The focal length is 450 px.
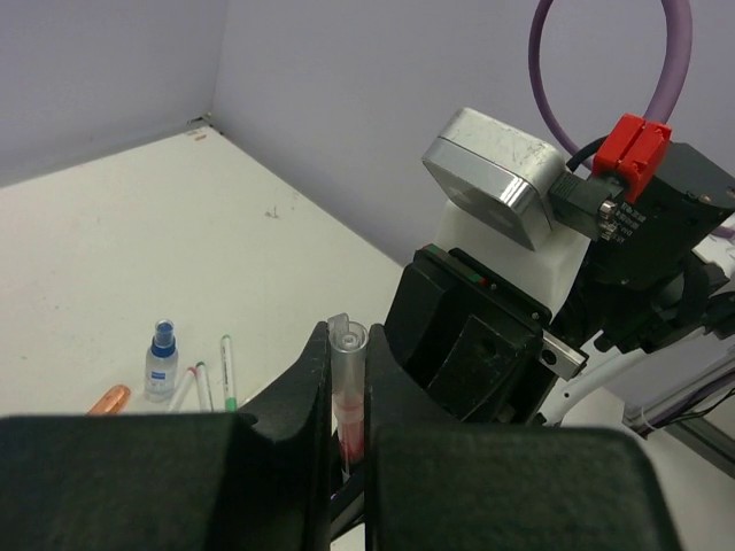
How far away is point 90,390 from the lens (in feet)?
1.623

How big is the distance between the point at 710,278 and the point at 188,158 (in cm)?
80.6

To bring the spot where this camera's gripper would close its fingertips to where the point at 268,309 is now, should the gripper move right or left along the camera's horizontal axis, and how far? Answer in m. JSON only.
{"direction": "left", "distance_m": 0.149}

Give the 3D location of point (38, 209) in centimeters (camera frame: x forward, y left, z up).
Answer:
(62.5, 47.5, 9.8)

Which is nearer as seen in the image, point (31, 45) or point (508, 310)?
point (508, 310)

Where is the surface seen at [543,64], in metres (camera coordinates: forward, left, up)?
(0.616, -0.235, 0.297)

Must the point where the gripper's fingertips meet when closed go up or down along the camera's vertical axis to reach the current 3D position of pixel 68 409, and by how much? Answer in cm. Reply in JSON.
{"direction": "down", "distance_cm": 11.5}

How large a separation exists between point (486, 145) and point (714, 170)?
0.135 m

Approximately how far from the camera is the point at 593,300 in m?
0.232

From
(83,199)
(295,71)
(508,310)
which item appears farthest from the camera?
(295,71)

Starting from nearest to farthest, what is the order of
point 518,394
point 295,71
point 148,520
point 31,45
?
point 148,520 → point 518,394 → point 31,45 → point 295,71

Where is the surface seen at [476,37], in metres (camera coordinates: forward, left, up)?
(0.642, -0.146, 0.349)

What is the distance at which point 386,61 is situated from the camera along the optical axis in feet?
2.371

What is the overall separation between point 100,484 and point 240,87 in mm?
976

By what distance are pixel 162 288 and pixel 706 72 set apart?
749mm

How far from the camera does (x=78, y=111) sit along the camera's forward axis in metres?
0.699

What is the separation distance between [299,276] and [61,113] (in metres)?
0.438

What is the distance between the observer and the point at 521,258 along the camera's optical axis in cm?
16.4

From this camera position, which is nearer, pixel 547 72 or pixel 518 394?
pixel 518 394

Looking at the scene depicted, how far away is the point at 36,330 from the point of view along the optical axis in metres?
0.515

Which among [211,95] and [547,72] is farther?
[211,95]

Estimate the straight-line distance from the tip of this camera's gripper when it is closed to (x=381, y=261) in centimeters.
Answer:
69.0

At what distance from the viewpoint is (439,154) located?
0.146 metres

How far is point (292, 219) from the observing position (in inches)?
32.16

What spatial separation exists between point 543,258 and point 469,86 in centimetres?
60.1

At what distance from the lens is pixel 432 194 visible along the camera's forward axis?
794 millimetres

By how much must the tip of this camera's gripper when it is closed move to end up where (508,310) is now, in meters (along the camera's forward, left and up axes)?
(0.015, -0.057, 0.013)
